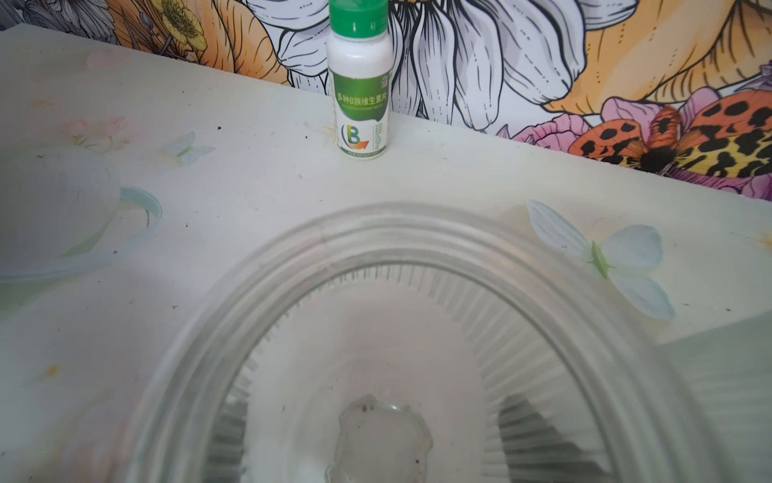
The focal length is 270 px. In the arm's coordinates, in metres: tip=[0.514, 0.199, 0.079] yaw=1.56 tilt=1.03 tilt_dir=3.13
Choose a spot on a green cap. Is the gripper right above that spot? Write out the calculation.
Green cap: pixel (358, 17)
Where the gripper would land: (380, 418)
Gap right in the picture ≈ -0.016 m
Gap up in the picture ≈ 0.204 m
Picture right, in the arm's axes = (cos(yaw), sin(yaw)) = (cos(1.56), sin(1.56)) = (0.011, 1.000)
Picture up, in the arm's axes = (-sin(yaw), cos(yaw)) = (-1.000, 0.011)
Move = gap right * picture right + gap up * picture up = -0.016 * (0.011, 1.000) + 0.204 * (-1.000, 0.011) = (-0.204, -0.014) m
Target = tip + move = (0.514, 0.199) + (-0.204, -0.014) = (0.310, 0.185) m
Distance to move = sqrt((-0.204)^2 + (-0.014)^2) = 0.204 m
Lined up (within 0.02 m)? 0.204 >= 0.02, so no
